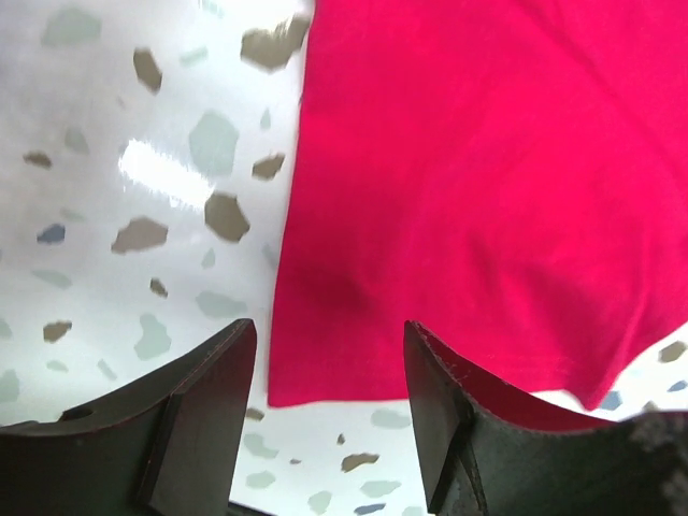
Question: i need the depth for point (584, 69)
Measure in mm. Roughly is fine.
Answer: 166

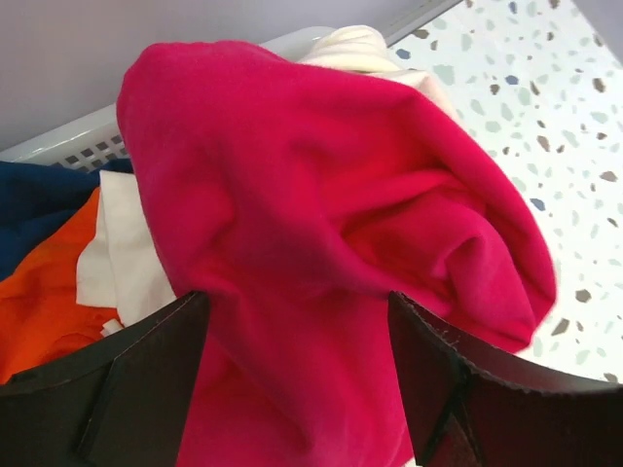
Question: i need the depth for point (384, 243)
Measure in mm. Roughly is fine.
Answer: 173

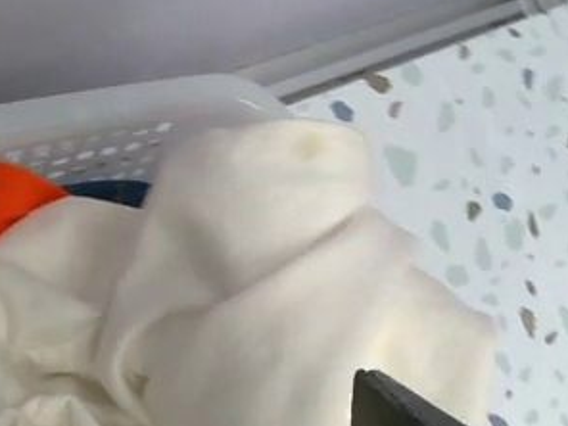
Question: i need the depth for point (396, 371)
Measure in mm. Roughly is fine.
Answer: 227

